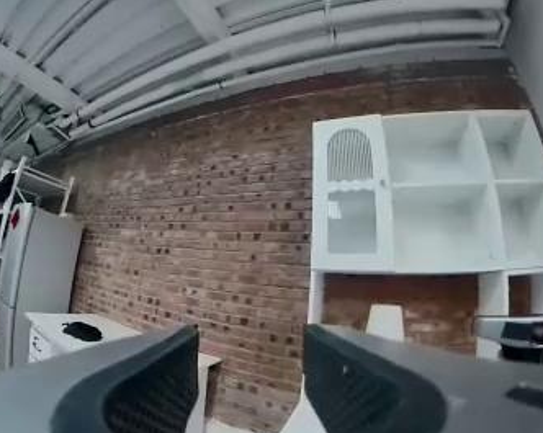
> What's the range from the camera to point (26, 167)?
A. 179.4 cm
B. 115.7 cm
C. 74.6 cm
A
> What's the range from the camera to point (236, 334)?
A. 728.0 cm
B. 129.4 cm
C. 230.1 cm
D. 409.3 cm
B
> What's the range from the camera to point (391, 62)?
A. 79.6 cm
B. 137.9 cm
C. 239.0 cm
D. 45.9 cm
B
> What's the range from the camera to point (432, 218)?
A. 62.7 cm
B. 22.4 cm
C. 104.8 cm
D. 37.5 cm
C
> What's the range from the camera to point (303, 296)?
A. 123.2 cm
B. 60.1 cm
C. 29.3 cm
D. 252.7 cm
A
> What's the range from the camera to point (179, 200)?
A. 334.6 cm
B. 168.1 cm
B
